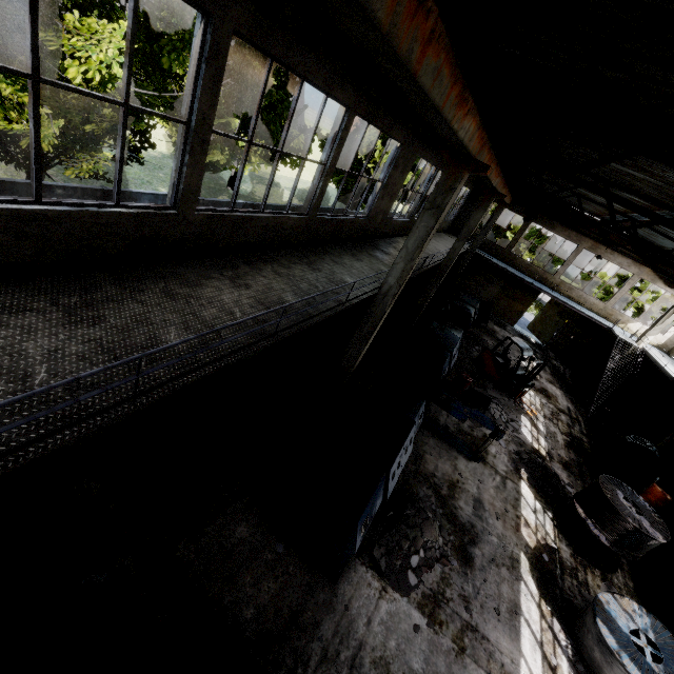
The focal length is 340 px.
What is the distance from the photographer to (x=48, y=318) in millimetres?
3910

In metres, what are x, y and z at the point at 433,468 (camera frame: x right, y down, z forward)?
(3.04, 4.14, 10.65)

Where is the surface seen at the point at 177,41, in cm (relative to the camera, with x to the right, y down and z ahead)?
(-387, -716, 816)

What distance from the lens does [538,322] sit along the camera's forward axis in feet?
95.7

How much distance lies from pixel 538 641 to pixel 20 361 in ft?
35.9

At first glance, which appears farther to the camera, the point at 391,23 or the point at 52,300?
the point at 52,300

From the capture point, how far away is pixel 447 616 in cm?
716

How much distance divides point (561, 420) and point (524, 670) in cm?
1341

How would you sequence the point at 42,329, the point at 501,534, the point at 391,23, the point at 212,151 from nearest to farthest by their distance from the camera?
1. the point at 391,23
2. the point at 42,329
3. the point at 501,534
4. the point at 212,151

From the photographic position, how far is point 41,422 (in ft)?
9.74

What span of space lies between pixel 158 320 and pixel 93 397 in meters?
1.54

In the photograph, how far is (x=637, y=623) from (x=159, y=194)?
55.2 ft

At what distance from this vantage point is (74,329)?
155 inches

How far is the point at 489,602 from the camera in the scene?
780 centimetres

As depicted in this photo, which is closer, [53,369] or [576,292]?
[53,369]

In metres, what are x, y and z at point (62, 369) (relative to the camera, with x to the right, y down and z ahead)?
(-2.82, 0.33, 3.47)

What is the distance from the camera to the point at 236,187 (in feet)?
21.1

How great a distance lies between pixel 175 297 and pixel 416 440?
29.7 ft

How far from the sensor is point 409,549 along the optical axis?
789cm

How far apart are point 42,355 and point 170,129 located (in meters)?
17.1

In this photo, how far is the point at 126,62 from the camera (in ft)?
12.9

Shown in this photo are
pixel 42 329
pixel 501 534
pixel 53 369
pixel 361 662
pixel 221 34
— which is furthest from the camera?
pixel 501 534

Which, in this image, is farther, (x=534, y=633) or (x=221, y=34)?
(x=534, y=633)
